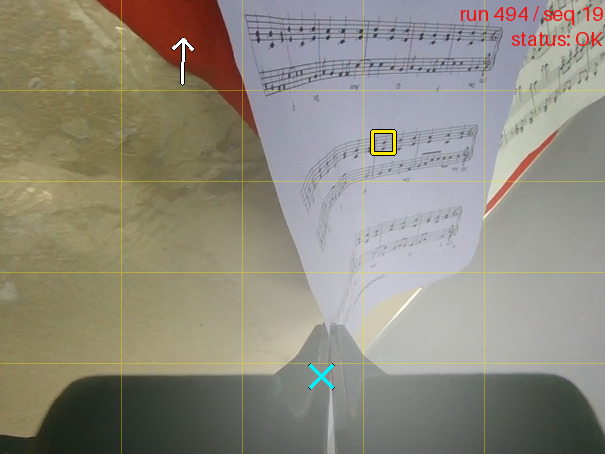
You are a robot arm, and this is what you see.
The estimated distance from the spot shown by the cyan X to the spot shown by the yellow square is 11.1cm.
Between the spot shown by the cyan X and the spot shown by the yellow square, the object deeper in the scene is the spot shown by the yellow square.
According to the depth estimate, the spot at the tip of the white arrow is 13.8cm from the camera.
